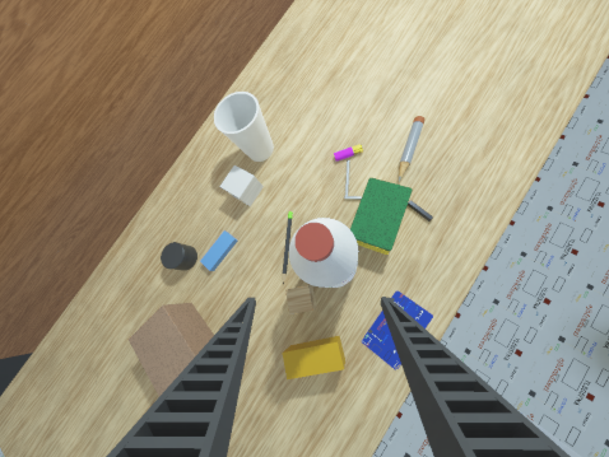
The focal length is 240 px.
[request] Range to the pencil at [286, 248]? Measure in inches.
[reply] 15 in
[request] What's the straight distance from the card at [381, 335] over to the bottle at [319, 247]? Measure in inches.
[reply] 8 in
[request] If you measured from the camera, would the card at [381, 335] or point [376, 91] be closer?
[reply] The card at [381, 335]
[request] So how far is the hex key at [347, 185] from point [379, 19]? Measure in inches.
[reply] 13 in
